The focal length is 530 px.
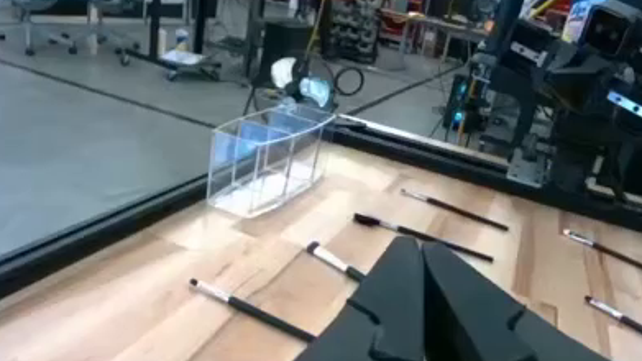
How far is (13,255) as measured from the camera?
13.55 inches

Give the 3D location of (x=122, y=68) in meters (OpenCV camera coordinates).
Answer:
(-1.097, -0.629, 3.077)

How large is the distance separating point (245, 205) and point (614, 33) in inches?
14.64

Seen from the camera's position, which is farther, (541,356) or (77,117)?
(77,117)

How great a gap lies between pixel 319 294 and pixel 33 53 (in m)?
3.275

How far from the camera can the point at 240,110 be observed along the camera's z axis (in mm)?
2820

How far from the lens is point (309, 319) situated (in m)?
0.325

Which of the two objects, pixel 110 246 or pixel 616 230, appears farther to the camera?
pixel 616 230

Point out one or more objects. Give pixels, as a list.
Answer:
- organiser (265, 164)

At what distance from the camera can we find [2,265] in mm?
332

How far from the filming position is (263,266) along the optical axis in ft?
1.195

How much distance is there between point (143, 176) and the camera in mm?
2099

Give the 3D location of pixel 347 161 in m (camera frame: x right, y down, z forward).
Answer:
(0.027, -0.019, 0.525)

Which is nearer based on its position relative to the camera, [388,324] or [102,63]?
[388,324]

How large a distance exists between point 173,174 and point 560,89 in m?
1.823

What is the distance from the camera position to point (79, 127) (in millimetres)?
2387

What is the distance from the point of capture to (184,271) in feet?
1.146

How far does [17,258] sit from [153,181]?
1.801 meters
